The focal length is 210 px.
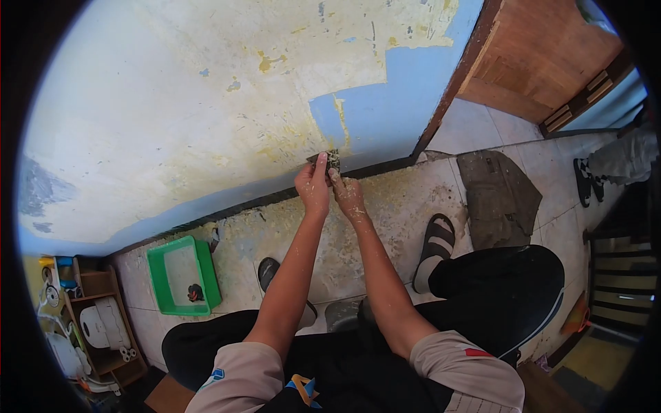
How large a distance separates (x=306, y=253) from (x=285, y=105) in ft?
0.901

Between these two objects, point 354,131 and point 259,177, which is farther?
point 259,177

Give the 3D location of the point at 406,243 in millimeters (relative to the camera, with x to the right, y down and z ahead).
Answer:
(215, 118, 685)

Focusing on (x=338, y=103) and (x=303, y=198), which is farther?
(x=303, y=198)

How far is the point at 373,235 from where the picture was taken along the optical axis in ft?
1.565

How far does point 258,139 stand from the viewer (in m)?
0.323

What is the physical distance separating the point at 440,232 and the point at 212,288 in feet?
2.699

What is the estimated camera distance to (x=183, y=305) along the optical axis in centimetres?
71.4

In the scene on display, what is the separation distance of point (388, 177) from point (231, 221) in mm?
613

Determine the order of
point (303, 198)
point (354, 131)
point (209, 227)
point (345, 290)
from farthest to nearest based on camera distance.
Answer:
point (209, 227) → point (345, 290) → point (303, 198) → point (354, 131)

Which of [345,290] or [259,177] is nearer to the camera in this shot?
[259,177]

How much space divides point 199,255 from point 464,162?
3.446 feet

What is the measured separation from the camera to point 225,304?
0.703 meters

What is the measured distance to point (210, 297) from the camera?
0.608 metres

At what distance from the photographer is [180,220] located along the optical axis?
61.5 centimetres

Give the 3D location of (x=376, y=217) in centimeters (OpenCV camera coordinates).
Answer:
(11.4, 3.3, 70.7)

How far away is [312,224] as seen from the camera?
16.80 inches

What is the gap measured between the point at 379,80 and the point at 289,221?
0.574 m

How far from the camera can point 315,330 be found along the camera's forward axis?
2.193 feet

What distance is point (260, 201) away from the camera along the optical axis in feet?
2.255

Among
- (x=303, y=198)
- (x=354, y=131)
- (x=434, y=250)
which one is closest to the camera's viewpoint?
(x=354, y=131)

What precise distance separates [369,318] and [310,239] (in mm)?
246

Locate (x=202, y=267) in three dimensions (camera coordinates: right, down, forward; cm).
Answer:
(-50.6, 21.5, 62.1)
